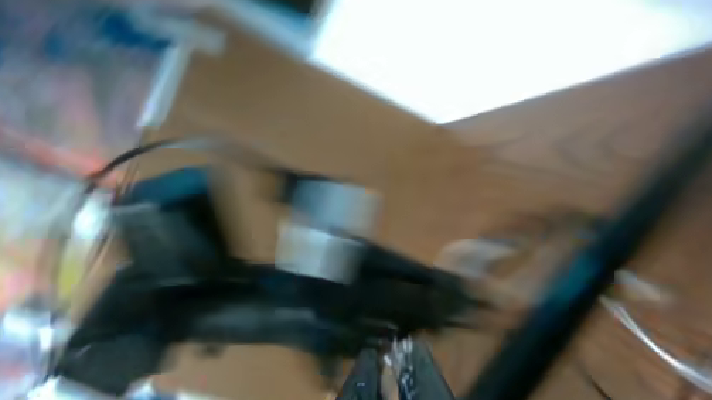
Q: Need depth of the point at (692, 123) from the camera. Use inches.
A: 17.5
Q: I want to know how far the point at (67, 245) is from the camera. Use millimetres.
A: 1001
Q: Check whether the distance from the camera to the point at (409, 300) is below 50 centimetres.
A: yes
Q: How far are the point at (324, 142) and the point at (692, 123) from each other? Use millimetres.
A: 783
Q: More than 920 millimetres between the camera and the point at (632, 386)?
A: no
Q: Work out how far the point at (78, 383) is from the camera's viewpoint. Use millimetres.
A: 308
